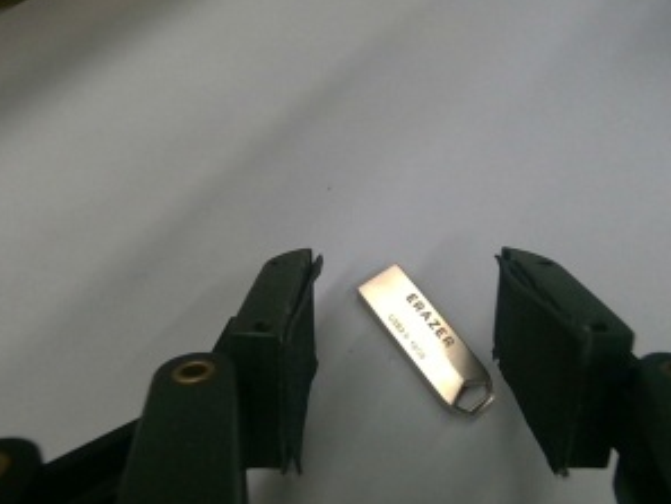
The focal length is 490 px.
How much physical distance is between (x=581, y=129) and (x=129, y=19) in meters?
0.15

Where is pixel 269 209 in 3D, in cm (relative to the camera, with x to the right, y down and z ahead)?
(-1.7, -1.1, 13.1)

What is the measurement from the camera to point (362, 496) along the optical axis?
0.10 metres

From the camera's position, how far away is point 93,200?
13.4 cm

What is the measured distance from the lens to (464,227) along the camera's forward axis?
0.13m

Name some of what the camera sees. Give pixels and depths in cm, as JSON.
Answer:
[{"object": "small silver metal USB stick", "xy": [425, 335], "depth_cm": 11.2}]

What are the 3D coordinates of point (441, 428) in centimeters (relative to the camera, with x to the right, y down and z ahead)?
(2.3, 3.8, 10.4)

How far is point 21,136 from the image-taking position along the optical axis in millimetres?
145

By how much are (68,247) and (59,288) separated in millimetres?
11

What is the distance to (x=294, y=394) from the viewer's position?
7.6cm

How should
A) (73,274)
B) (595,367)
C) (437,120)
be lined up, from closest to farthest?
(595,367) → (73,274) → (437,120)

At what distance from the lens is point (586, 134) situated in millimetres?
141

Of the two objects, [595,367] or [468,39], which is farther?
[468,39]

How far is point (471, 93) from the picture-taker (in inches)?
5.89

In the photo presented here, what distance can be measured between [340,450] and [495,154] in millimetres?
90

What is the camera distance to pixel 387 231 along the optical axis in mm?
127

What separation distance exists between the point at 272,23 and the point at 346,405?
0.13 m

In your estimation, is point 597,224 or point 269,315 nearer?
point 269,315
